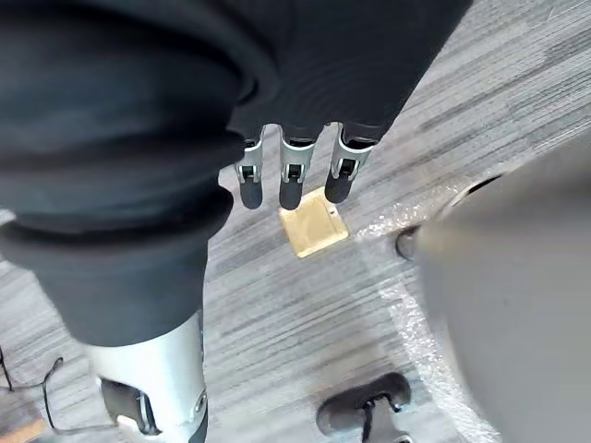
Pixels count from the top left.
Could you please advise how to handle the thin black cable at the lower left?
Lift it gently without tugging.

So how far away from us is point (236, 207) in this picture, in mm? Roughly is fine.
610

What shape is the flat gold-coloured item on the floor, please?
It is roughly square.

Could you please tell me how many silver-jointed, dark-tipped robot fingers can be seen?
Three fingers.

